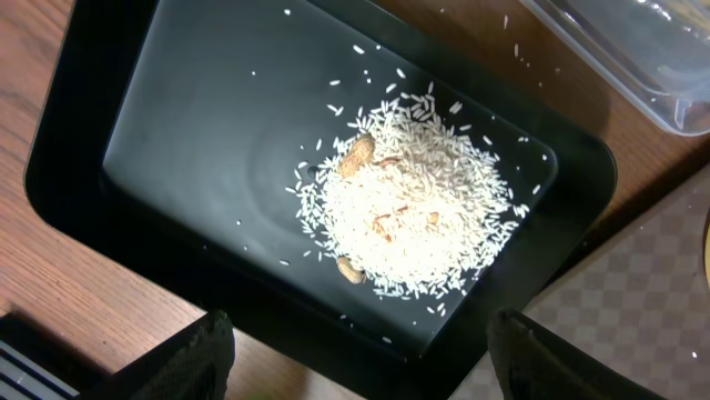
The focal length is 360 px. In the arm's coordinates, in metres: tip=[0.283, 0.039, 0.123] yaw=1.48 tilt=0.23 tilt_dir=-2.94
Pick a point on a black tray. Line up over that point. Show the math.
Black tray: pixel (78, 200)
Where the gripper would land: (370, 209)
Error right in the image ≈ -0.181 m
Error up in the image ≈ 0.003 m
Image right, in the arm's axes = (cos(yaw), sin(yaw)) = (cos(1.48), sin(1.48)) = (0.091, 0.996)
Image up, in the arm's axes = (-sin(yaw), cos(yaw)) = (-0.996, 0.091)
Move = error right × image right + error up × image up = -0.181 × (0.091, 0.996) + 0.003 × (-0.996, 0.091) = (-0.019, -0.180) m
Goal = tip + move = (0.283, 0.039) + (-0.019, -0.180) = (0.264, -0.141) m
Length of the move = √((-0.019)² + (-0.180)²) = 0.181 m
Lined up before moving (within 0.02 m)? 0.181 ≥ 0.02, so no
